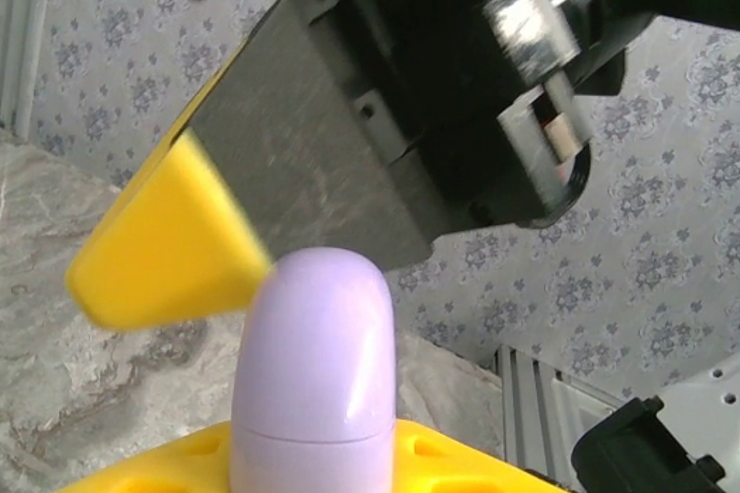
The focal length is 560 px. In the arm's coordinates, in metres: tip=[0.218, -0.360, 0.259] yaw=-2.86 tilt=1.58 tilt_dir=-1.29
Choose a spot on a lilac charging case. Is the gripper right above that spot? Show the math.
Lilac charging case: pixel (312, 403)
Where the gripper would land: (310, 456)
Gap right in the image ≈ -0.009 m
Gap up in the image ≈ -0.017 m (measured parallel to the ground, though from here the point appears above the landing spot)
Image right, in the arm's axes = (cos(yaw), sin(yaw)) = (cos(-2.86), sin(-2.86)) = (-0.961, -0.278)
Image up, in the arm's axes = (-sin(yaw), cos(yaw)) = (0.278, -0.961)
Move = gap right × image right + gap up × image up = -0.009 × (-0.961, -0.278) + (-0.017) × (0.278, -0.961) = (0.004, 0.019) m
Target = tip + move = (0.218, -0.360) + (0.004, 0.019) = (0.222, -0.341) m
Distance to move = √(0.004² + 0.019²) = 0.019 m
Lined up (within 0.02 m)? 0.019 < 0.02, so yes
